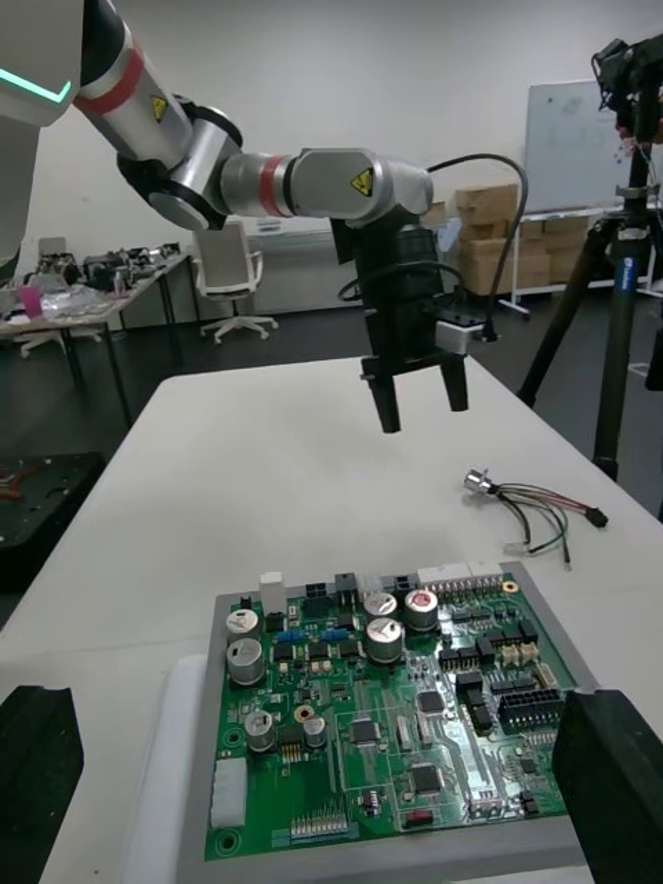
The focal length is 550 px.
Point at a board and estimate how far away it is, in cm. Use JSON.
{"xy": [404, 747], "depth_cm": 23.3}
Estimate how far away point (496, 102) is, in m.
4.35
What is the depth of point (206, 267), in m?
4.36
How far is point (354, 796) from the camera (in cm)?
21.8
